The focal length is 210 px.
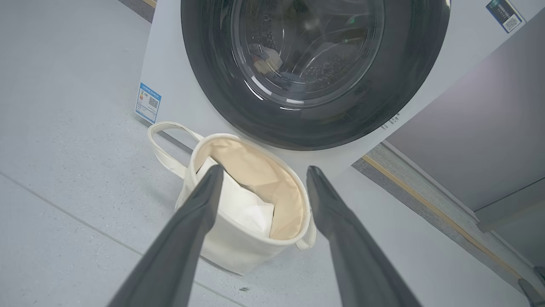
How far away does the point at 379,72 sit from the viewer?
399 millimetres

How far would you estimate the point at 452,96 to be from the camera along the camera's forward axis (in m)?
1.191

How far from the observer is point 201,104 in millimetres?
559

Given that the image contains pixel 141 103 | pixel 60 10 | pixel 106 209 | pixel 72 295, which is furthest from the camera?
pixel 60 10

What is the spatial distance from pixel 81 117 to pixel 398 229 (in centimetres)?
140.4

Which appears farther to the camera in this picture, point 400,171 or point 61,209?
point 400,171

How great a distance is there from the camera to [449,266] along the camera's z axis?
1.107 m

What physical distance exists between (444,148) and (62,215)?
6.134 feet

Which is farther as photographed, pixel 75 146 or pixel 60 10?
pixel 60 10

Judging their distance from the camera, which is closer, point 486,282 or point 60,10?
point 60,10

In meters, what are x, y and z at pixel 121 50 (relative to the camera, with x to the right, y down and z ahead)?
(-0.634, -0.404, 0.856)

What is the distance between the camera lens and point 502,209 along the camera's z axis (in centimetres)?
138.4

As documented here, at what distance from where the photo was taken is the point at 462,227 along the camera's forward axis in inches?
50.30

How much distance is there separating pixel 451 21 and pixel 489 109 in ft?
4.179

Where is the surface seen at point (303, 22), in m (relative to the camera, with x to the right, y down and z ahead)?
(0.069, -0.274, 0.458)

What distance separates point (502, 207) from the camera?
4.560 ft

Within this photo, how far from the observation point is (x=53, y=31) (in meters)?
0.719

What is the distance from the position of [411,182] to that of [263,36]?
127.2cm

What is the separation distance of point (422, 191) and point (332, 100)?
1179 millimetres

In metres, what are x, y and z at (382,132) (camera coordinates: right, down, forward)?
(0.253, -0.033, 0.480)

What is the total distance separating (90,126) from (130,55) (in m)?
0.445

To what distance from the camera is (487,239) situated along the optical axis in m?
1.386

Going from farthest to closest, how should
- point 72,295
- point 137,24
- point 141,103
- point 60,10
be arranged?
point 137,24 > point 60,10 > point 141,103 > point 72,295
